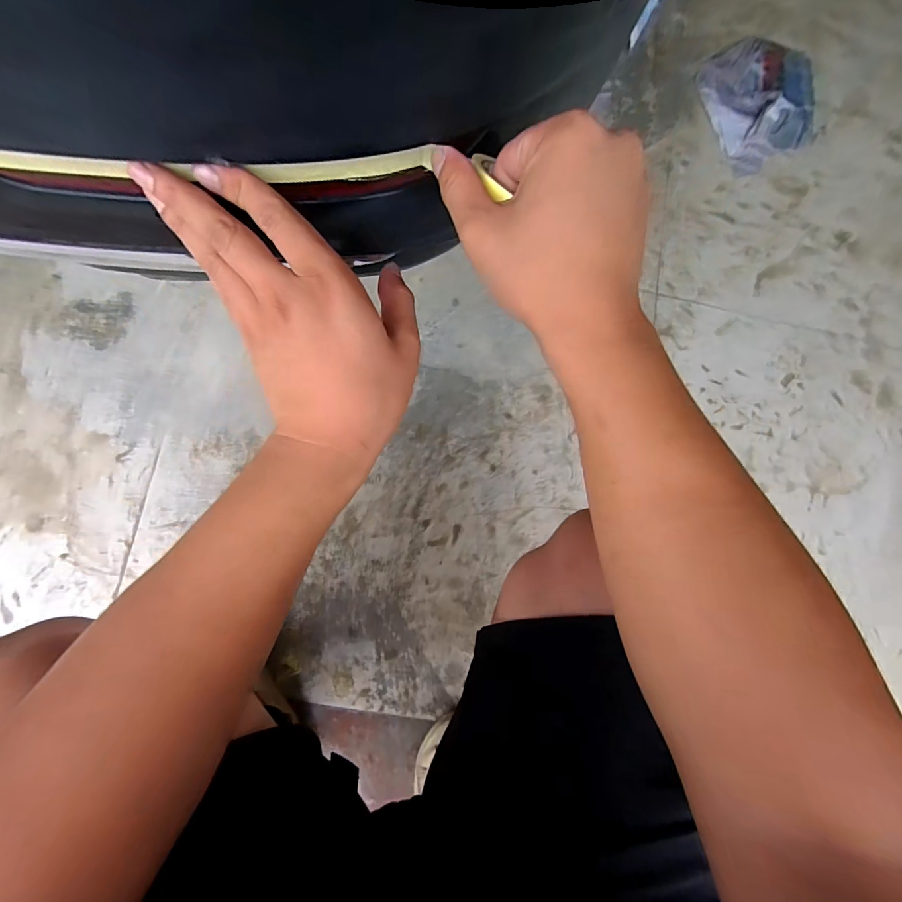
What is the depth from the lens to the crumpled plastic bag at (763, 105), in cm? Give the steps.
Edge pixels: (755, 37), (755, 171)
Real size across the line of sight ≈ 27.8 cm
Size in the image = 171 − 37 = 134 px
Focal length ≈ 420 px
Distance = focal length × real size / size in the image = 420 × 27.8 / 134 = 87.1 cm
